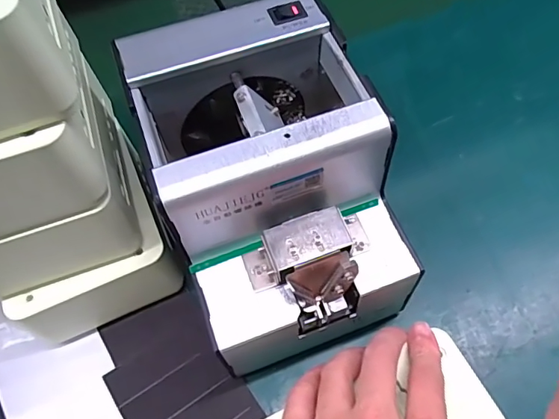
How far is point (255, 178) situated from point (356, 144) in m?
0.055

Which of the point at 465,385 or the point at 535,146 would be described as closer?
the point at 465,385

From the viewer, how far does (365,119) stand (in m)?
0.249

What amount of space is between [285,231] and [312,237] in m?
0.015

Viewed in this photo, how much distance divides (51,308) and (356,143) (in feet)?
0.695

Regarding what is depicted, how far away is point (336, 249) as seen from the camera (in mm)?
263

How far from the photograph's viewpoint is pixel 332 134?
24.6cm

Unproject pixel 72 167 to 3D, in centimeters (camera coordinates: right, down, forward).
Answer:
(-10.0, -2.0, 23.8)

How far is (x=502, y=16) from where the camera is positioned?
0.495 meters

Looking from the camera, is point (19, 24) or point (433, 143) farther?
point (433, 143)

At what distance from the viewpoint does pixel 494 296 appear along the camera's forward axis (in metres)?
0.350

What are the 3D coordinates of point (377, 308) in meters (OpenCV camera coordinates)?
(0.065, 0.066, 0.322)

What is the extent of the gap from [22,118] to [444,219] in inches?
11.66

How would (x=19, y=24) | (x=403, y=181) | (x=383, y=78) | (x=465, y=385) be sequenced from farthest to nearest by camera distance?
(x=383, y=78) > (x=403, y=181) > (x=465, y=385) > (x=19, y=24)

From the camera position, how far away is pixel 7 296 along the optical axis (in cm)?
30.6

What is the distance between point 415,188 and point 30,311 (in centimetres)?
28.8

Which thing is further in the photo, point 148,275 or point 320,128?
point 148,275

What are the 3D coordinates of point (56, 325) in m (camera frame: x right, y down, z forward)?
(-0.147, 0.076, 0.326)

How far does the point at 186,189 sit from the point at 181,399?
0.517ft

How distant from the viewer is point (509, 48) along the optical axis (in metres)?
0.469

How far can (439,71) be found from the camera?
45.6cm

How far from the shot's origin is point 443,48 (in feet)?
1.551

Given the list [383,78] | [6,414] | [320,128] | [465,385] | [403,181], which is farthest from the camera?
[383,78]
